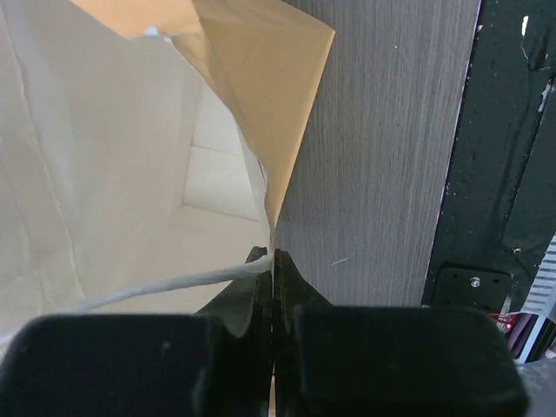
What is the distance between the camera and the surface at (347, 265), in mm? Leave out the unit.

418

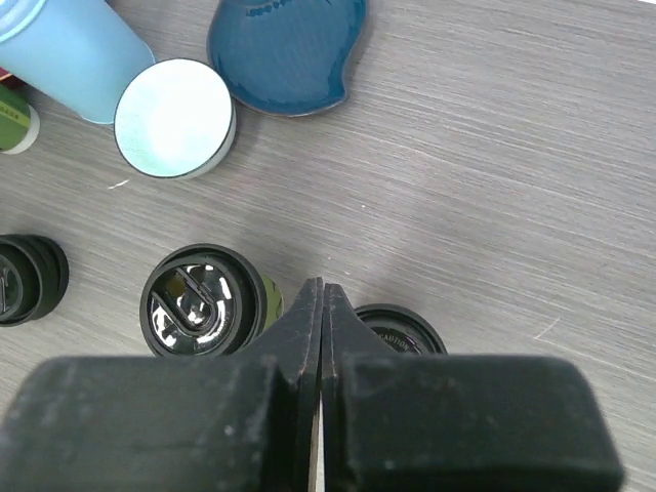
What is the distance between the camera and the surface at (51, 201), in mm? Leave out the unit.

425

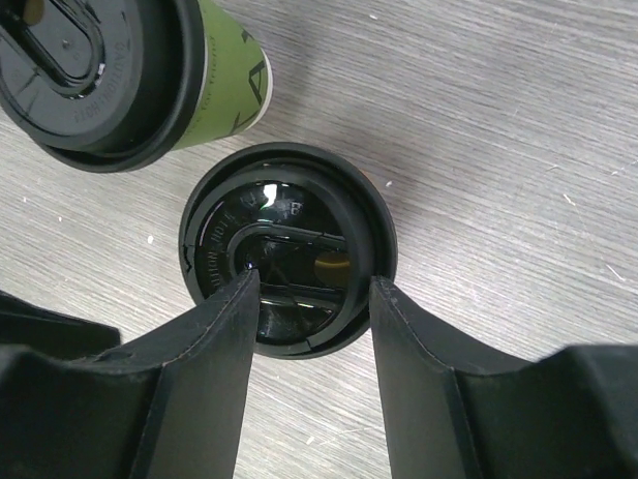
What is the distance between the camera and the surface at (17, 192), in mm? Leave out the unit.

314

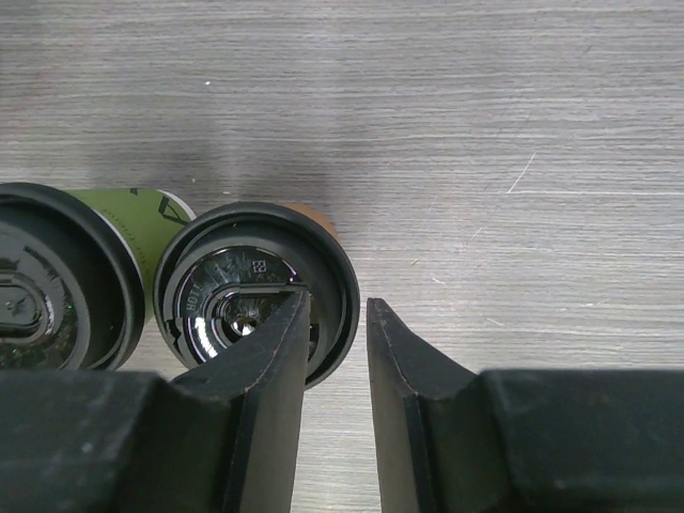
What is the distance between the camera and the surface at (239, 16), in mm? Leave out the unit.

232

